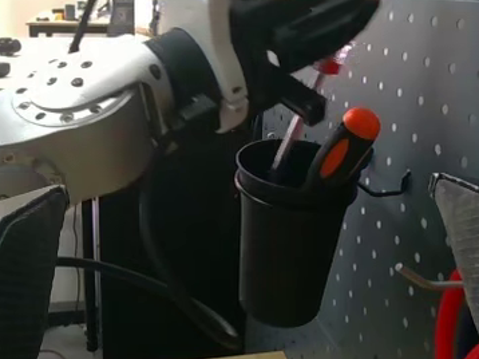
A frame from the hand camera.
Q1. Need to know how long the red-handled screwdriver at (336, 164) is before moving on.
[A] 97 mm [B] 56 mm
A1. B

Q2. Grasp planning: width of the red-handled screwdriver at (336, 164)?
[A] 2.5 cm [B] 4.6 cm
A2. A

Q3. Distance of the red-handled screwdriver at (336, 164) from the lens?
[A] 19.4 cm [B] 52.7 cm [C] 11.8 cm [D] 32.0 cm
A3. D

